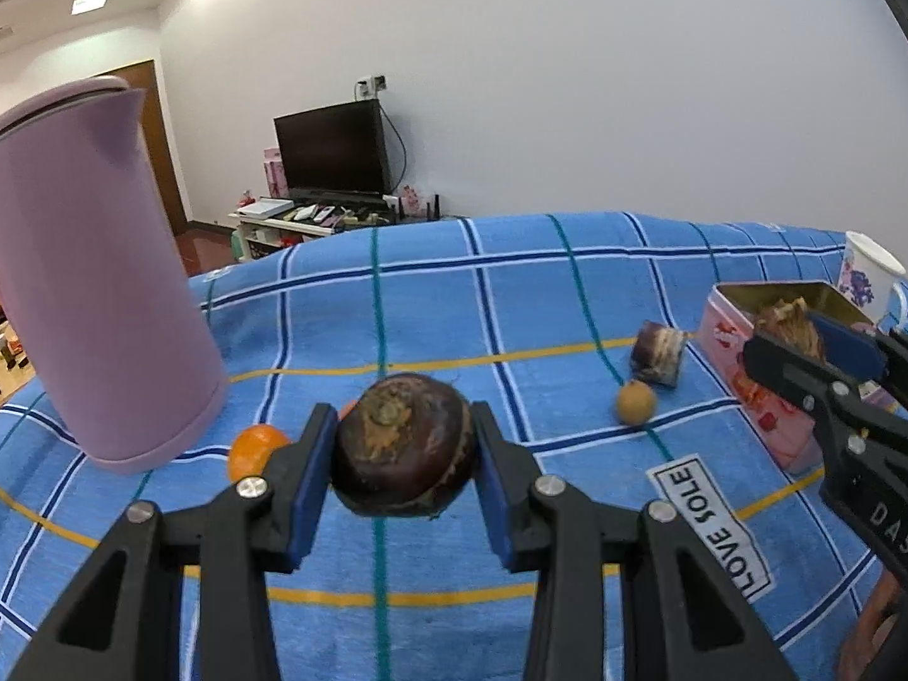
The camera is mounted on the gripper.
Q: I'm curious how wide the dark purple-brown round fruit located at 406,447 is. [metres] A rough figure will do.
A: 0.04 metres
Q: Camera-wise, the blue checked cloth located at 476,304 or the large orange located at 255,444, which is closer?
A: the large orange
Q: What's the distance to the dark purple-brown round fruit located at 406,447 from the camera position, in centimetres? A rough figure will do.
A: 10 centimetres
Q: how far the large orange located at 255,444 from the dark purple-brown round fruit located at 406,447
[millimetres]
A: 114 millimetres
